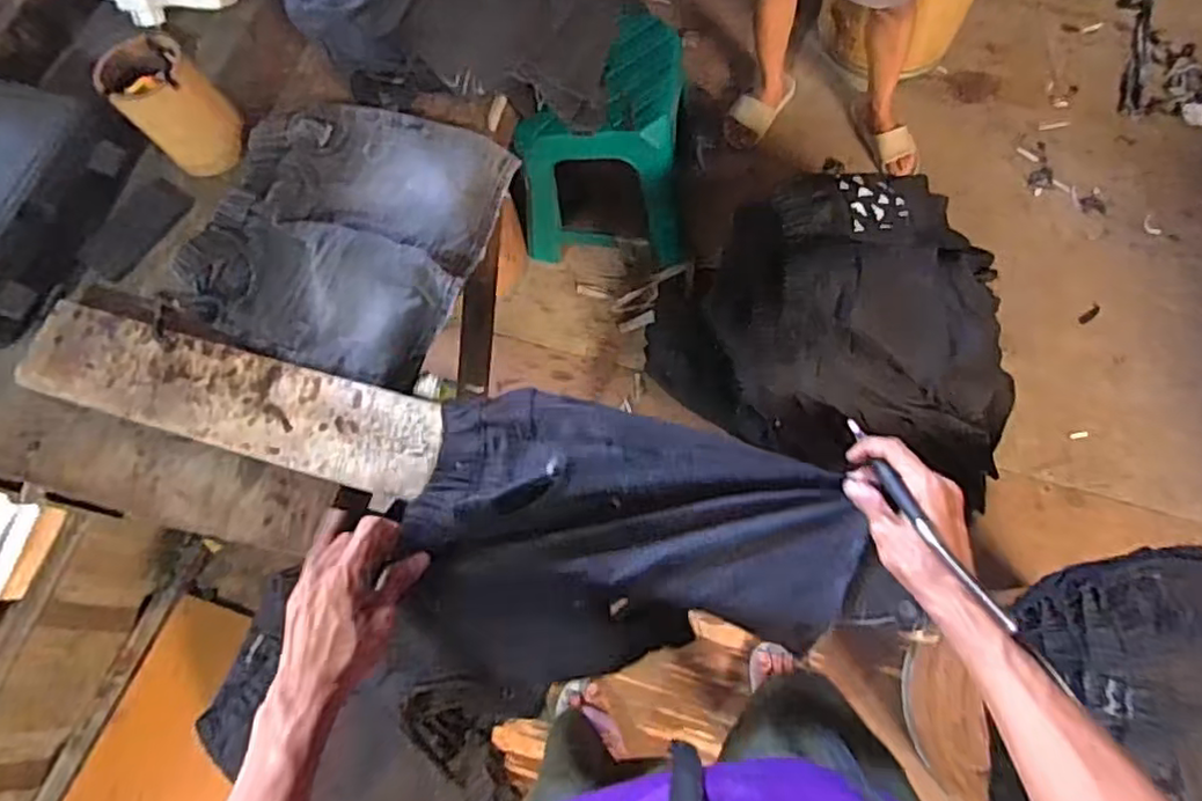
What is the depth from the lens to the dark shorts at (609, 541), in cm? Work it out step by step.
Edge pixels: (405, 501), (852, 614)
Actual size parallel to the image plane ≈ 40.6 cm
Size in pixels = √((852 - 405)² + (614 - 501)²) = 461 px
Focal length ≈ 720 px
Depth = focal length × actual size / size in pixels = 720 × 40.6 / 461 = 63.4 cm
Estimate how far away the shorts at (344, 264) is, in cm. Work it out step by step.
Edge pixels: (408, 114), (275, 359)
Actual size parallel to the image plane ≈ 31.7 cm
Size in pixels = √((408 - 275)² + (359 - 114)²) = 279 px
Depth = focal length × actual size / size in pixels = 720 × 31.7 / 279 = 81.8 cm
